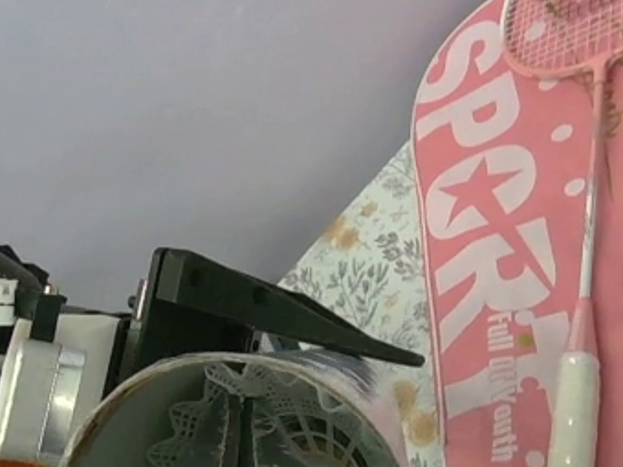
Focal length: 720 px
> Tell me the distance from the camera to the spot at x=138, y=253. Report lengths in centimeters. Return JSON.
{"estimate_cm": 80.4}
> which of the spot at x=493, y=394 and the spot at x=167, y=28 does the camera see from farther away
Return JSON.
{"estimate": "spot at x=167, y=28"}
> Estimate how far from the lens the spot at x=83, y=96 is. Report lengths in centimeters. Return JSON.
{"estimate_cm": 71.0}
